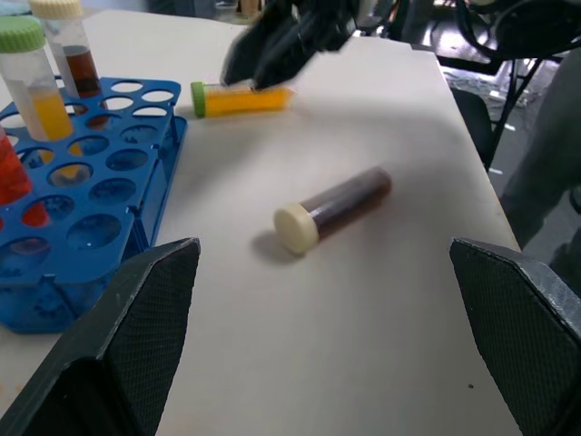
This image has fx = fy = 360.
- Which is closer to where the photo was taken from, the green cap located at (198, 99) or the surface at (56, 158)?
- The surface at (56, 158).
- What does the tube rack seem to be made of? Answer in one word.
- Plastic
- From this vantage point, how far off is the surface at (36, 193)? No need to be exact.
- About 216 mm.
- is the surface at (369, 286) closer than 400 mm to the camera
Answer yes or no.
- Yes.
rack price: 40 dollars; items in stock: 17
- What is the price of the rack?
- 40 dollars
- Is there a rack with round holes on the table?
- Yes, there is.
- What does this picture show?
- A robot gripper's view of a white table with capped tubes of coloured contents, some standing in a blue rack and others lying on the surface.
- Tell me how far into the scene the surface at (458, 124) sits, measured from the camera. No need to be exact.
- About 418 mm.
